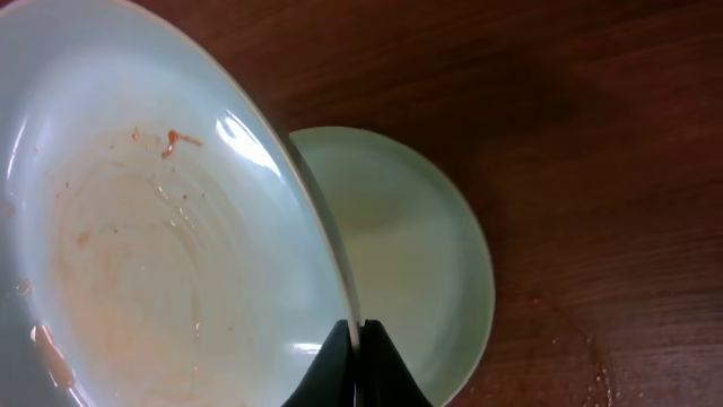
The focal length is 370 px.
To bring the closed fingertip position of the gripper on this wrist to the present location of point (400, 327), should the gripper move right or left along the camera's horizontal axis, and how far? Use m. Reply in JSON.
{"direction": "right", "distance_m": 0.026}

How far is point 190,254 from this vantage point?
0.450 feet

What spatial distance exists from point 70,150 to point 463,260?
19.4 centimetres

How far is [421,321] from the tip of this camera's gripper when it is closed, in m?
0.135

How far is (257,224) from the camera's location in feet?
0.414

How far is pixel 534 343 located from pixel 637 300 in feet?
0.189

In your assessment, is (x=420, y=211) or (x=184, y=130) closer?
(x=184, y=130)

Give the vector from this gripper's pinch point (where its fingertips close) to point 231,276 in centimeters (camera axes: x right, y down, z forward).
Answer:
(-4.7, -0.7, 4.0)

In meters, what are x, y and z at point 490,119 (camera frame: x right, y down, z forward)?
(0.075, -0.047, 0.208)

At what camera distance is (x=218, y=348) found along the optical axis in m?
0.143

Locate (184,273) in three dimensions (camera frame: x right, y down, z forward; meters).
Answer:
(-0.066, 0.027, 0.140)

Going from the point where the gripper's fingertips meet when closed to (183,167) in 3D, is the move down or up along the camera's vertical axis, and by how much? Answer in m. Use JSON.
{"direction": "up", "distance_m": 0.047}

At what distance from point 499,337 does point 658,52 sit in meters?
0.173

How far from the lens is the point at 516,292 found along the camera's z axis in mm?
208

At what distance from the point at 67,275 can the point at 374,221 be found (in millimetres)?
152

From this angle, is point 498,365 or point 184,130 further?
point 498,365

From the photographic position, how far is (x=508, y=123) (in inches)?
8.09

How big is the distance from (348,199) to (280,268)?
0.106 m

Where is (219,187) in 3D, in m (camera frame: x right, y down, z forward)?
(-0.048, -0.005, 0.126)

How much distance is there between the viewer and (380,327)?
0.284 ft

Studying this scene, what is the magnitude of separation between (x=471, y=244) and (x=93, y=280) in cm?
18.5

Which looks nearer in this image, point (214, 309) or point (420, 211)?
point (214, 309)

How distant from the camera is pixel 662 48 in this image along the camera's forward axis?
18.7cm

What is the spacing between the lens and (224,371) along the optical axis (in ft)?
0.473

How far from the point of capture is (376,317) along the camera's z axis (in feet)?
0.737
